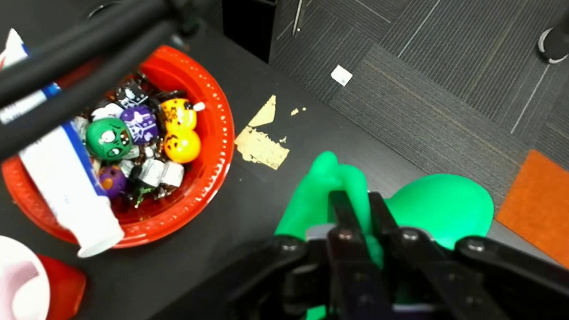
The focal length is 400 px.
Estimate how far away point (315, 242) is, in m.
0.132
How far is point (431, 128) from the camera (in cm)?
127.2
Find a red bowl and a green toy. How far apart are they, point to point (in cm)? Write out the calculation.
Red bowl: pixel (150, 221), depth ≈ 29.3 cm
Green toy: pixel (109, 138), depth ≈ 29.7 cm
Gap in the image plane ≈ 7.0 cm
Depth gap = 29.7 − 29.3 = 0.4 cm
Total distance = √(gap in the image plane² + depth gap²) = √(7.0² + 0.4²) = 7.0 cm
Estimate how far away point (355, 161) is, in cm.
38.5
